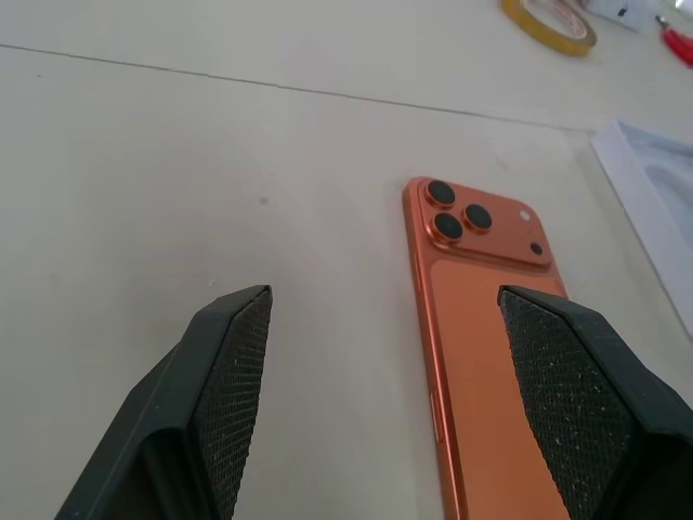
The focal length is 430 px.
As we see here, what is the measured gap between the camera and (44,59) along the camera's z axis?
6.70 inches

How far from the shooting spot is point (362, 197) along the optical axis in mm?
193

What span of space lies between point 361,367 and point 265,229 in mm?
64

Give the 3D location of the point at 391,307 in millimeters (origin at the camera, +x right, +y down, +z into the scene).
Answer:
(17, 17, 166)

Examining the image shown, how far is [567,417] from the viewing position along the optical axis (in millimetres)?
73

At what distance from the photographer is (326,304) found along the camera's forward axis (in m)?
0.16

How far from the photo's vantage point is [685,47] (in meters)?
0.51

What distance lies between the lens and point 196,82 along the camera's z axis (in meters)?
0.19

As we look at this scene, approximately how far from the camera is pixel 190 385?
6.3 centimetres

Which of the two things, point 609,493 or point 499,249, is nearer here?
point 609,493

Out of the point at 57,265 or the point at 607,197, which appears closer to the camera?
the point at 57,265

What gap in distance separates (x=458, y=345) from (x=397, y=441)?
0.142 feet

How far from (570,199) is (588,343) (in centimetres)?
21.6

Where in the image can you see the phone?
[486, 358]

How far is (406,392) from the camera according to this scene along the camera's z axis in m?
0.15

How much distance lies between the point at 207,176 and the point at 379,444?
11.8 centimetres

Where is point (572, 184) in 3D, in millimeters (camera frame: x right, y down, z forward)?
(143, -50, 267)

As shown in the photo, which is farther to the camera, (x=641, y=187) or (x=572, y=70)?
(x=572, y=70)
